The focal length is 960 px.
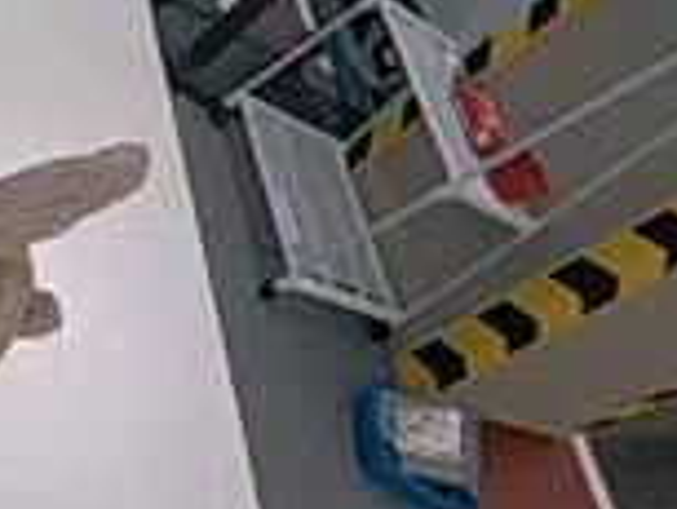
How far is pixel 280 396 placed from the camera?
1.96m

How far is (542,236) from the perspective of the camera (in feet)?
7.26

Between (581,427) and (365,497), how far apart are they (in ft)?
3.35

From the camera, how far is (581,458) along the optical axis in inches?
117.79

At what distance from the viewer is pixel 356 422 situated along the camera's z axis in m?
2.10

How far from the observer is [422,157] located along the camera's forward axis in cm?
247.3

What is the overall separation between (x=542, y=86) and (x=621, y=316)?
1.811ft

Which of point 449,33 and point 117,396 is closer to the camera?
point 117,396

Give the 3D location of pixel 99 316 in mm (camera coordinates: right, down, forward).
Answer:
(-115, 30, 451)

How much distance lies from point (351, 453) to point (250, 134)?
0.85 m

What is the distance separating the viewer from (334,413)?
2081 millimetres

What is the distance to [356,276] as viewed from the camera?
229.2cm

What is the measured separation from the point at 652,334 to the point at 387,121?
817mm

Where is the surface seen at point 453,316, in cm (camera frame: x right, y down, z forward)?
(25.2, 14.4, 230.3)

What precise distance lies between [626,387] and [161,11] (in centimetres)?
153.6

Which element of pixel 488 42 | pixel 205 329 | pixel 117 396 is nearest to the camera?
pixel 117 396

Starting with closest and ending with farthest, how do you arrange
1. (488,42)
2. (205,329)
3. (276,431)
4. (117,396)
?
(117,396) → (205,329) → (276,431) → (488,42)

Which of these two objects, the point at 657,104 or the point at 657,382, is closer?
the point at 657,104

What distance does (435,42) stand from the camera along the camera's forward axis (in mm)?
2297

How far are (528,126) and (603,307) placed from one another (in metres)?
0.45

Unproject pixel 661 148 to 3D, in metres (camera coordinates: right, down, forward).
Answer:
(0.634, -0.213, 2.094)

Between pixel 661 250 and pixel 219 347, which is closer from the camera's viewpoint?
pixel 219 347

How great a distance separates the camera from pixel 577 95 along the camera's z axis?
228.2 centimetres
